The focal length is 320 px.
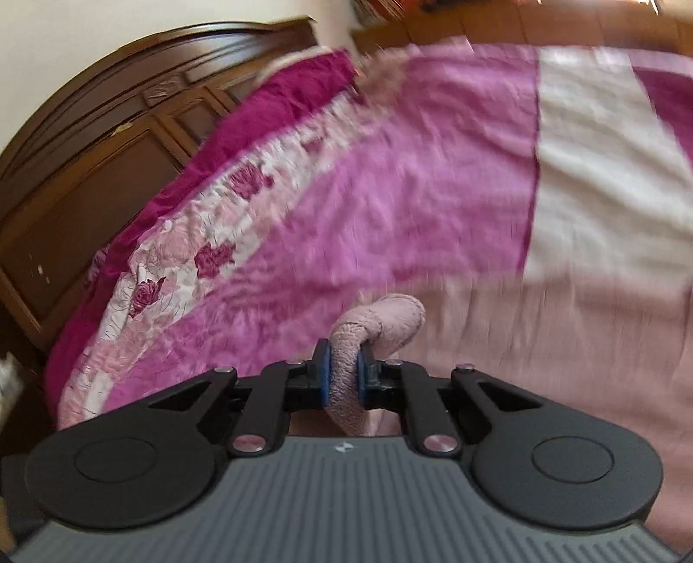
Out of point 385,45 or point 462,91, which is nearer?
point 462,91

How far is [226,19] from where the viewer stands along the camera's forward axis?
3.603ft

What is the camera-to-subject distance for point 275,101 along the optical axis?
0.846m

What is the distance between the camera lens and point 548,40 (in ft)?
4.095

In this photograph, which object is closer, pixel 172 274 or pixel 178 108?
pixel 172 274

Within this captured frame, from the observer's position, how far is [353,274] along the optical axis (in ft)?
1.208

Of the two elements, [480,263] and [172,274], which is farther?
[172,274]

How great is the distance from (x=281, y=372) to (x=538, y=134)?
22.30 inches

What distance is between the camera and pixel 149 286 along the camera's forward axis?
50.8 centimetres

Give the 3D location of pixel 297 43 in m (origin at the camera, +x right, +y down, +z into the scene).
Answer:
(-0.260, -1.230, 1.430)

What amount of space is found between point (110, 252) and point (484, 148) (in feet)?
2.506

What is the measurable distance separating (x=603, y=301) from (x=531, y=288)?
0.240ft

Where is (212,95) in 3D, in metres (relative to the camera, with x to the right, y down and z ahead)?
(-0.504, -0.667, 1.025)

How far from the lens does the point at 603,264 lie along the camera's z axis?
0.802ft

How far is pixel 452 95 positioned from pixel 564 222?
0.480 meters

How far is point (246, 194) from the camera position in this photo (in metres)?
0.671

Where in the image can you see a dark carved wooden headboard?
(108, 143)

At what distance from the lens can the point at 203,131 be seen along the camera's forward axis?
0.983 m

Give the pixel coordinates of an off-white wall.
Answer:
[108,38]
